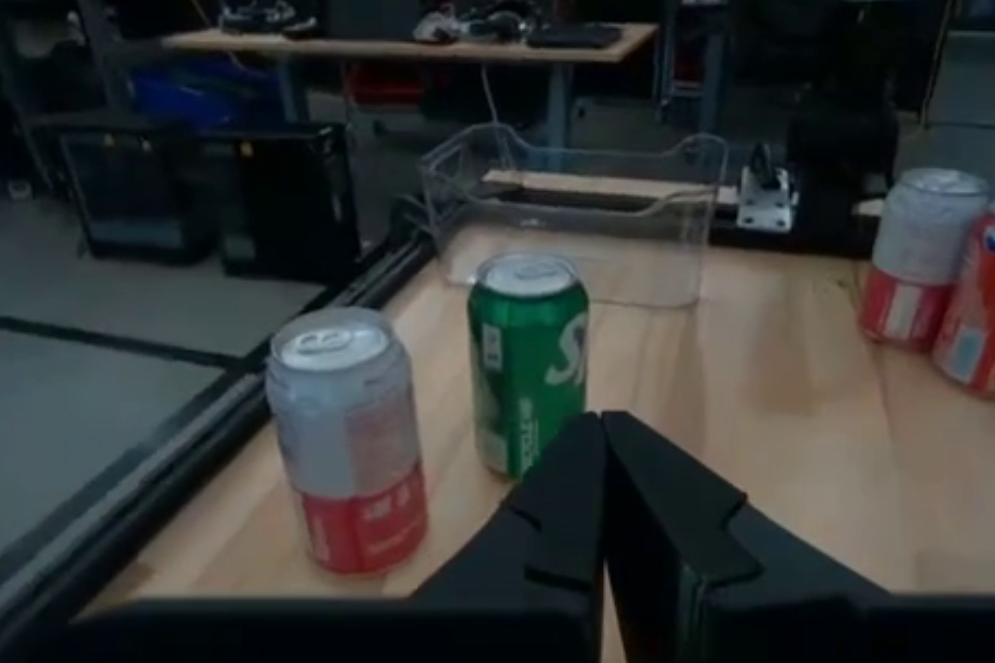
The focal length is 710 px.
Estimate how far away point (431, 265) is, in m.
0.676
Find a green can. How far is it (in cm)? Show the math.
Location: (530, 303)
Opposite edges: (473, 366), (584, 366)
Span in pixels = 584 − 473 = 111 px
True span ≈ 5.9 cm
Depth = focal length × true span / span in pixels = 710 × 5.9 / 111 = 37.7 cm
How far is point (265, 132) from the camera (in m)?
2.475
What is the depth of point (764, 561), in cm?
6.2
